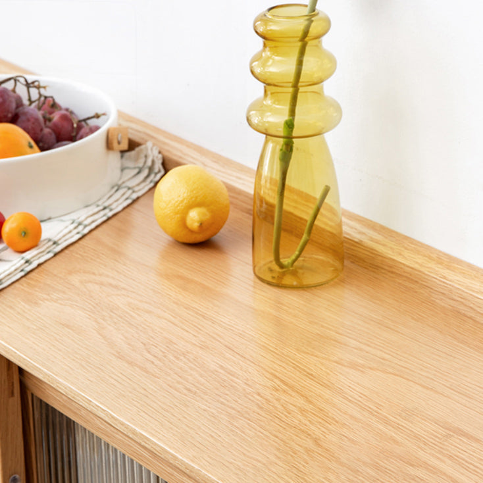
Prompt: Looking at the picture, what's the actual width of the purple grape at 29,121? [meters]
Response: 0.020 meters.

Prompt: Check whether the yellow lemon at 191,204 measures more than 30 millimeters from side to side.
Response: Yes.

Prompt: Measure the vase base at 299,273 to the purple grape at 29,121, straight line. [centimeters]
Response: 27.4 centimeters.

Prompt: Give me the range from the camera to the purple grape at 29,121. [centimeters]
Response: 94.9 centimeters.

